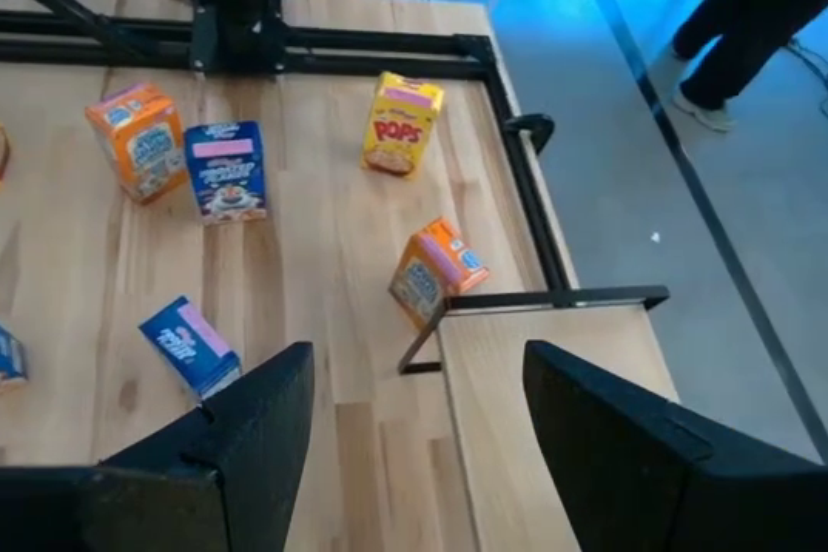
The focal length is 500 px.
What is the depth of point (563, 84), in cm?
216.9
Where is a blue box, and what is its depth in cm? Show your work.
Location: (222, 145)
Opposite edges: (189, 176), (263, 169)
Size in pixels = sqrt((263 - 189)**2 + (176 - 169)**2) = 74 px
Actual size ~ 7.3 cm
Distance from the camera = focal length * actual size / size in pixels = 500 * 7.3 / 74 = 49.3 cm
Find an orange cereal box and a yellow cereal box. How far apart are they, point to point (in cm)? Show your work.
Orange cereal box: pixel (133, 119), depth ~ 48.1 cm
Yellow cereal box: pixel (407, 99), depth ~ 55.6 cm
Offset across the image ~ 27.3 cm
Depth offset = 55.6 - 48.1 = 7.5 cm
Total distance = sqrt(offset across the image**2 + depth offset**2) = sqrt(27.3**2 + 7.5**2) = 28.3 cm
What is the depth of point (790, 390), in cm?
163.0
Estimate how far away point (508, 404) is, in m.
0.39
